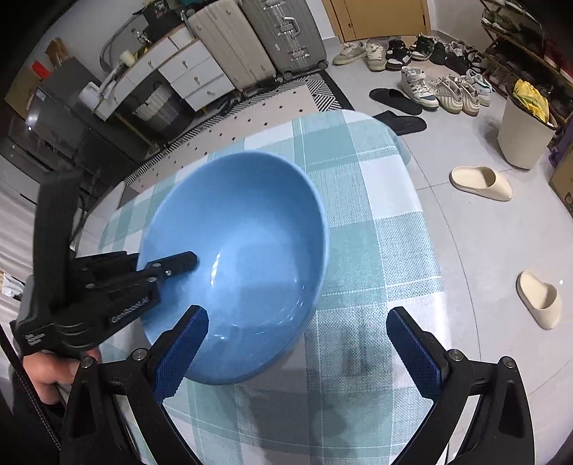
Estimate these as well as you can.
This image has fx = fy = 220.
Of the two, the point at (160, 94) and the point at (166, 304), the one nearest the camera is the point at (166, 304).
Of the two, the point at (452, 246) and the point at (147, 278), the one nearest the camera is the point at (147, 278).
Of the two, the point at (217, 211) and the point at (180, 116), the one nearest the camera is the point at (217, 211).
